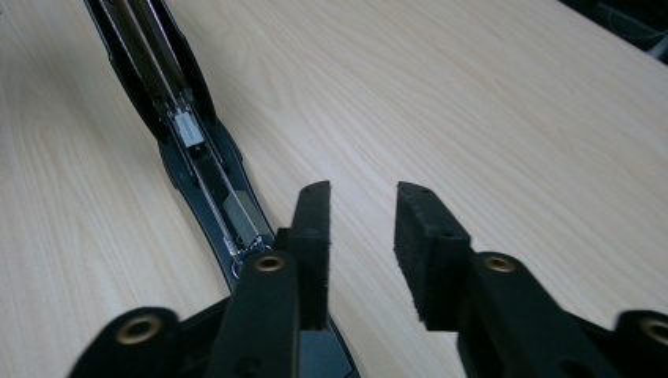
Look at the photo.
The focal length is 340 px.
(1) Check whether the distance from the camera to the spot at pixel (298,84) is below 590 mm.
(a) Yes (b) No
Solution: a
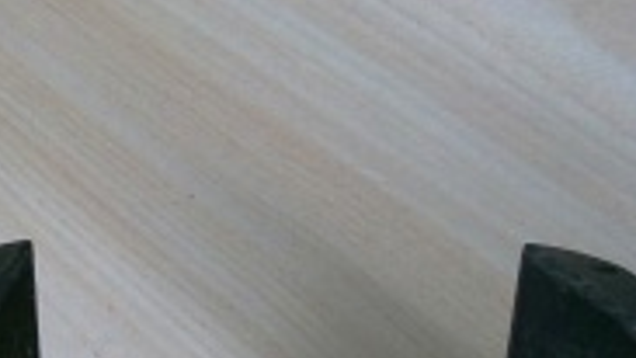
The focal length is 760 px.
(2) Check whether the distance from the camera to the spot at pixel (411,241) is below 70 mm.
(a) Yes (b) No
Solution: b
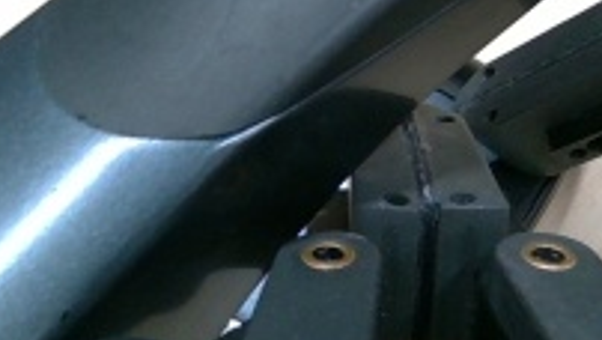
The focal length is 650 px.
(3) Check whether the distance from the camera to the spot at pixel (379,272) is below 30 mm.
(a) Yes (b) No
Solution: b
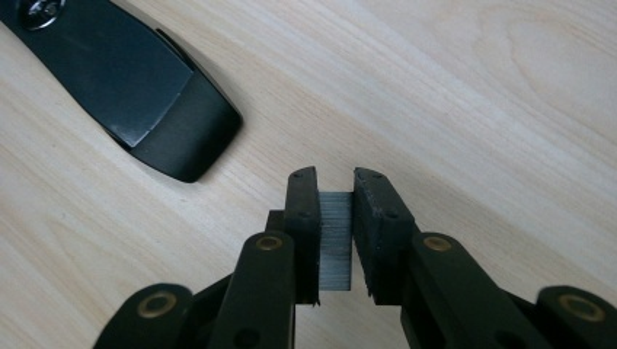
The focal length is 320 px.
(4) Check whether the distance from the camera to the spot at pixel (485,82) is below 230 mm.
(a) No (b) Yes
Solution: b
